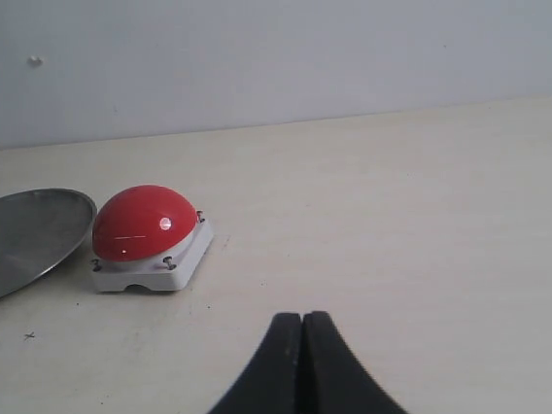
**Question:** depth of the red button
(in m)
**Answer:** 0.40 meters

**Question:** how wide is the red button, more than 0.07 meters? Write 1 for yes and 0 for no.
**Answer:** 1

**Question:** I want to know how far the plate is from the camera. (in m)
**Answer:** 0.52 meters

